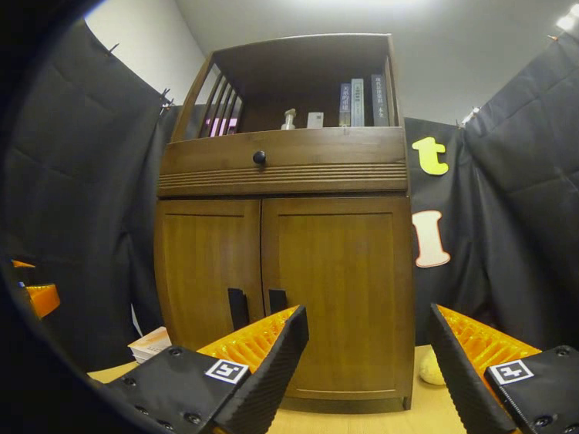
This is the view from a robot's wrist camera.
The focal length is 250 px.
(1) When you look at this picture and think about how far things are from the camera, which would you say is nearer, the point at <386, 172> or the point at <400, 17>?
Solution: The point at <386, 172>
(2) Distance from camera to the point at <429, 365>: does it exceed 37 inches? Yes or no?
Solution: No
(3) Would the point at <371, 82> be more than 10 inches from the camera in this shot? Yes or no?
Solution: Yes
